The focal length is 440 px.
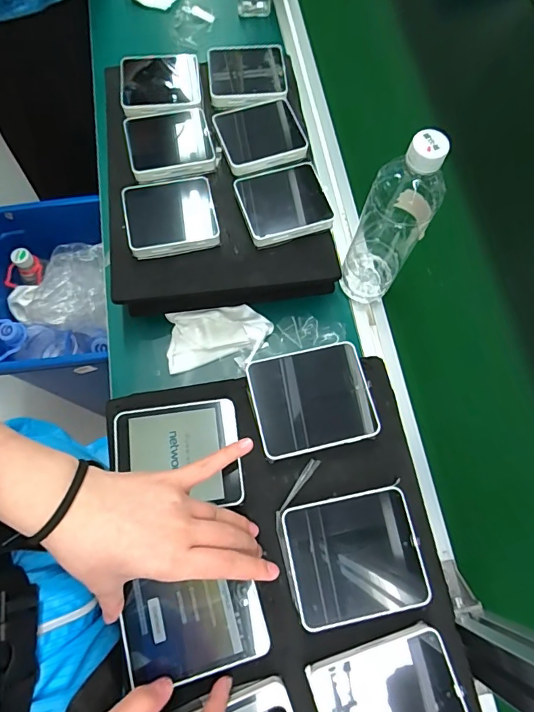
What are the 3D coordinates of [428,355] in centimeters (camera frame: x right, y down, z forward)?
(21.9, 0.0, 60.0)

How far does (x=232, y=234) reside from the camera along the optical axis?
1.646 ft

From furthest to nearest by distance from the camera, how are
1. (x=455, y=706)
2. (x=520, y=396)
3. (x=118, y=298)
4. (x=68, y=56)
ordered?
(x=68, y=56)
(x=520, y=396)
(x=118, y=298)
(x=455, y=706)

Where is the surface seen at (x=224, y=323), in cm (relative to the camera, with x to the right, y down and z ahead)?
(-5.1, -4.0, 53.3)

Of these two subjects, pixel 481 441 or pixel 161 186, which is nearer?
pixel 161 186

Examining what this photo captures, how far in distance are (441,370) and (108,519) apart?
18.83 inches

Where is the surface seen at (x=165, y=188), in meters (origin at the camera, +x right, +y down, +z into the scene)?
(-0.116, -0.192, 0.506)

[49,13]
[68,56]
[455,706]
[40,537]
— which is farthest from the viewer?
[68,56]

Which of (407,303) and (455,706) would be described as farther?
(407,303)

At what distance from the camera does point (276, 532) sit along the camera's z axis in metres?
0.348

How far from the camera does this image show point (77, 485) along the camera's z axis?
26.5 cm

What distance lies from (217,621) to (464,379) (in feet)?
1.453

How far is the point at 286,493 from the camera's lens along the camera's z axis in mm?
361

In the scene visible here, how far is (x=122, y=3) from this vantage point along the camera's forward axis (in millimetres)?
741

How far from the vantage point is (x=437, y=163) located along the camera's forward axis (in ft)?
1.171

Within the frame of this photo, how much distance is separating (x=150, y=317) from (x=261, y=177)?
0.698ft

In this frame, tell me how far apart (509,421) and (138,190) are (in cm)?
55.2

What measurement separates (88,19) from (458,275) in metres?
0.751

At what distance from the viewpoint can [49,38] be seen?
0.771 metres

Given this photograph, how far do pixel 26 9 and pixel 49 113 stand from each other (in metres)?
0.336

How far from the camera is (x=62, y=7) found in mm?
725

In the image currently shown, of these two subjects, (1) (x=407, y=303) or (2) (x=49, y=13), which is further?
(2) (x=49, y=13)

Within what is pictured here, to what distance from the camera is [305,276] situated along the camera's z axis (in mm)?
488
